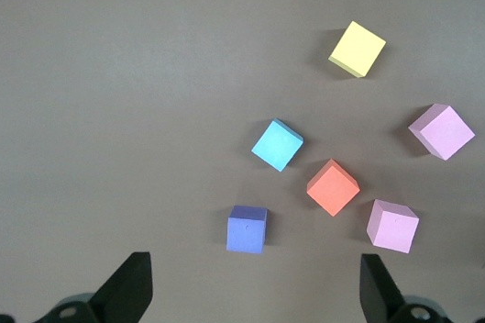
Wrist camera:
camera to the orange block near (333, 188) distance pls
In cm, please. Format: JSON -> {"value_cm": 57.1}
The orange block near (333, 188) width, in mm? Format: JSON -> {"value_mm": 66}
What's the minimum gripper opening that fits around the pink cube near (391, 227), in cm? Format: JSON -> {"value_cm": 7.4}
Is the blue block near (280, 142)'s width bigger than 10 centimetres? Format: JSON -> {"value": false}
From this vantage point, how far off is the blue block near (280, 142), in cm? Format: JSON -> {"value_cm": 56.7}
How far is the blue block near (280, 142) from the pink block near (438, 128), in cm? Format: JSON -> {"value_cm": 24.7}
